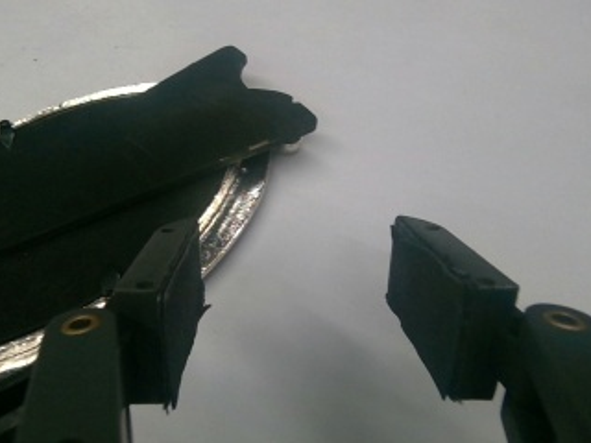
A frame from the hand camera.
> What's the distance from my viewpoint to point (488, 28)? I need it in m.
Maybe 0.234 m.
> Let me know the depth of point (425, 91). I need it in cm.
Depth: 20.0 cm.
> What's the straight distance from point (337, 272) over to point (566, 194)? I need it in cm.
9.7 cm
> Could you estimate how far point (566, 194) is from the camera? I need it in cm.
Approximately 16.4 cm.
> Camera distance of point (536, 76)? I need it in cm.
20.8 cm from the camera.
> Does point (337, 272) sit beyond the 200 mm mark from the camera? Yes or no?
No.
